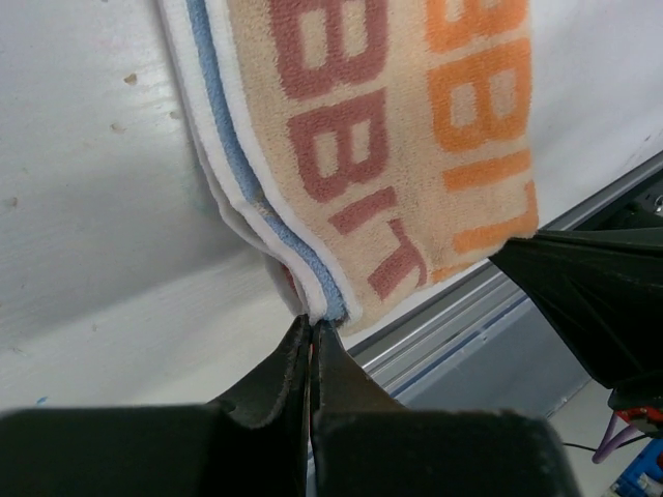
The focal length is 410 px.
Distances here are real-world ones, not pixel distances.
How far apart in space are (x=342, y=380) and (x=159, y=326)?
113 millimetres

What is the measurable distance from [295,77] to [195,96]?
3.4cm

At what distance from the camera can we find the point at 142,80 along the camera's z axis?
120 mm

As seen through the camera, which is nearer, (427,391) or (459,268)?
(459,268)

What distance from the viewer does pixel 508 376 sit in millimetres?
480

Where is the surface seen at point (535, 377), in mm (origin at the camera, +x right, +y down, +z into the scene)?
(272, 174, 554)

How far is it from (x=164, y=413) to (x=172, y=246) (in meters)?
0.13

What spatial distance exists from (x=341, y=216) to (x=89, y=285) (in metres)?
0.10

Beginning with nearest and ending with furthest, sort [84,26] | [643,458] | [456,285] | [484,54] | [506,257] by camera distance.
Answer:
[84,26] < [484,54] < [506,257] < [456,285] < [643,458]

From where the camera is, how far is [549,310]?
0.19 m

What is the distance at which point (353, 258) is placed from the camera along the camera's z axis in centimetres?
15.4

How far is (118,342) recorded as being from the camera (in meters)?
0.16

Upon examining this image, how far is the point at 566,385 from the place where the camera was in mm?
710

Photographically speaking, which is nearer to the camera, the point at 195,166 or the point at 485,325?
the point at 195,166

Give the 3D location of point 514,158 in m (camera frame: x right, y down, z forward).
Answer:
(0.080, -0.042, 0.182)

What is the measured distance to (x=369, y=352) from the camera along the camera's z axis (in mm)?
280

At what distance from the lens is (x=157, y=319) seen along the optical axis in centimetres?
16.7
